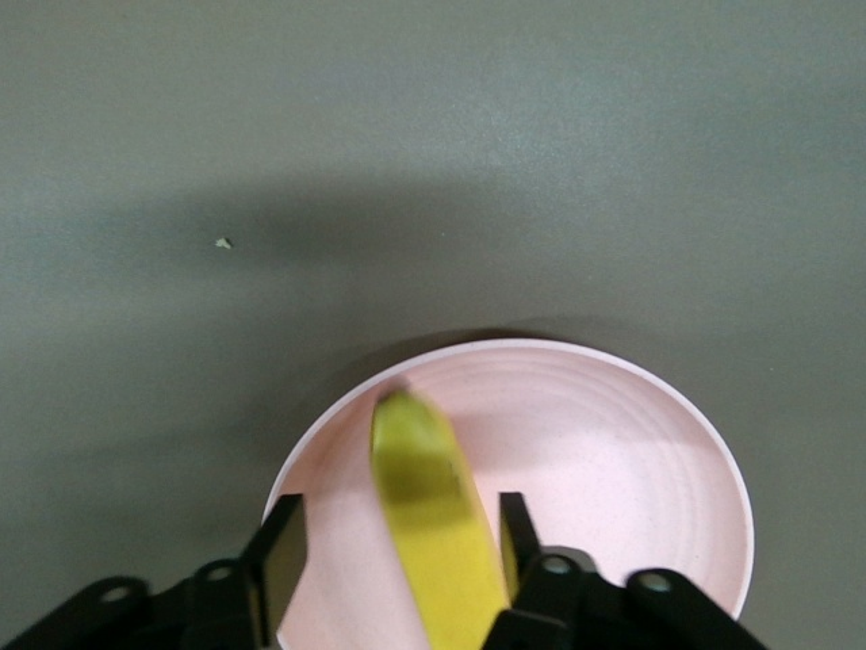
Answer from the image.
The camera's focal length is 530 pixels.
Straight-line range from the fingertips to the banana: 26 millimetres.
